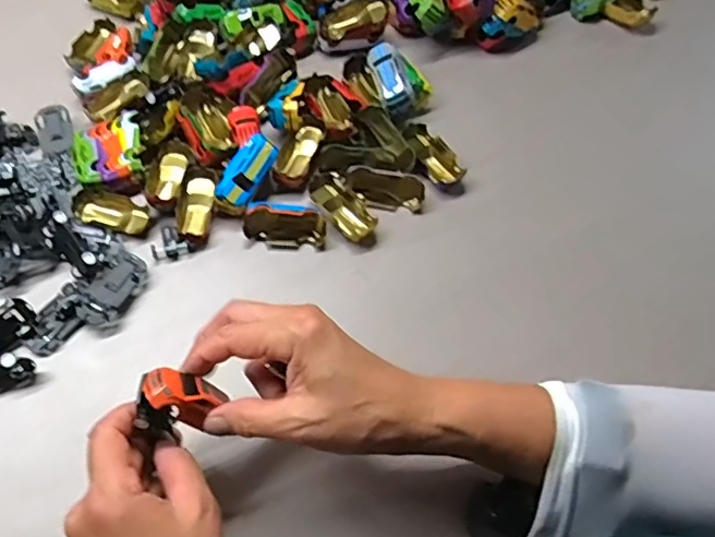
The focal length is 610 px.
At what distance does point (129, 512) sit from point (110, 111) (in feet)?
1.28

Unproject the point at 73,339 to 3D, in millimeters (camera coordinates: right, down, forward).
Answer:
(-216, 54, 428)

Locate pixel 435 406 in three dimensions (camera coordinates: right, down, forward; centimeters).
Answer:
(3.8, 7.5, 34.4)

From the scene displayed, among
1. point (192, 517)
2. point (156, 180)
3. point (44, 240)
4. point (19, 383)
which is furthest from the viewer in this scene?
point (156, 180)

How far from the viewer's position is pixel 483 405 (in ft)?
1.17

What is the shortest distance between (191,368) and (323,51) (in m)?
0.39

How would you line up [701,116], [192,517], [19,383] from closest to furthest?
1. [192,517]
2. [19,383]
3. [701,116]

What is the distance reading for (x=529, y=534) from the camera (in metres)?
0.37

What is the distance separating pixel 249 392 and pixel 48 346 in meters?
0.17

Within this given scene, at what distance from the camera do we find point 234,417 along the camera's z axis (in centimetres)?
33.3

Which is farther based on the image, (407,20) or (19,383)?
(407,20)

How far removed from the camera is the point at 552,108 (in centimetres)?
67.9

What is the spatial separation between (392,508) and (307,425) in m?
0.13

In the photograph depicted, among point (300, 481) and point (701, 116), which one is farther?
point (701, 116)

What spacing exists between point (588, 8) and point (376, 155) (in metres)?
0.28

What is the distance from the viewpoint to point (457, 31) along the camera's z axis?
634 millimetres

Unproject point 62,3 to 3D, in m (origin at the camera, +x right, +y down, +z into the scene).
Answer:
(-0.320, -0.287, 0.617)

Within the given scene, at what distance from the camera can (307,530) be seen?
402 millimetres

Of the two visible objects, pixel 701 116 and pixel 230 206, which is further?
pixel 701 116

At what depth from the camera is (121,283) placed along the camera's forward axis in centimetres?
44.3

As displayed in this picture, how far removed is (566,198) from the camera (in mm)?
722

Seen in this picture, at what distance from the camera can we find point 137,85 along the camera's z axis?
0.55 metres

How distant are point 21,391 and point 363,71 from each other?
409 millimetres
